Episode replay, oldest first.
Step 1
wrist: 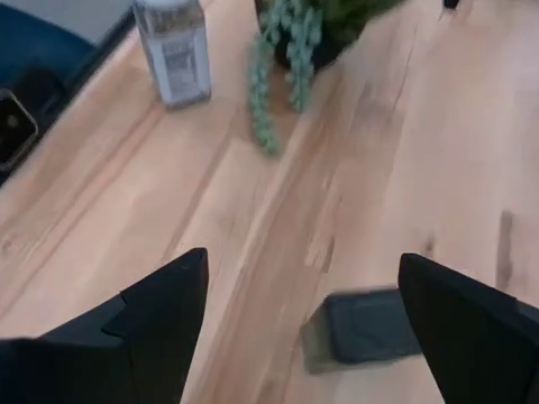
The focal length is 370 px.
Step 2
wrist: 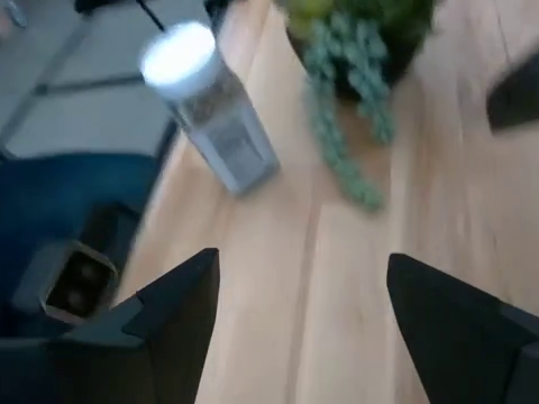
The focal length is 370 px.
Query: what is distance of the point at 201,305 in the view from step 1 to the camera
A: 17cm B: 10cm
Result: B: 10cm
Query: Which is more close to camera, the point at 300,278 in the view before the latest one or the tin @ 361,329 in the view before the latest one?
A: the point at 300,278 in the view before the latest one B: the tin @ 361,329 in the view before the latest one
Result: B: the tin @ 361,329 in the view before the latest one
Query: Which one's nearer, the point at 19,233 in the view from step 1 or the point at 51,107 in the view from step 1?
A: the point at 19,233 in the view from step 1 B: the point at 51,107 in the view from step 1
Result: A: the point at 19,233 in the view from step 1
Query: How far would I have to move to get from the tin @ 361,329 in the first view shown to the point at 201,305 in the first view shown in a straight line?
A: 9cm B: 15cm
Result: A: 9cm
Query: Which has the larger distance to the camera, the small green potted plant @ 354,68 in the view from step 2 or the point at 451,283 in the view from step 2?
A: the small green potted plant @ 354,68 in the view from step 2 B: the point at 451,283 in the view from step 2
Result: A: the small green potted plant @ 354,68 in the view from step 2
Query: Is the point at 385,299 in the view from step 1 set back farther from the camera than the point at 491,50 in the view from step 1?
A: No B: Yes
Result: A: No
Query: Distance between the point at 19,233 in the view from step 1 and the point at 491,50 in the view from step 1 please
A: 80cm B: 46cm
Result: B: 46cm
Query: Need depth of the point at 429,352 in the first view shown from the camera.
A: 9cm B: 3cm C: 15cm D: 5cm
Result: A: 9cm
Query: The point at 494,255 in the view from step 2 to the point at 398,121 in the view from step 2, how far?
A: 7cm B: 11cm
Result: B: 11cm
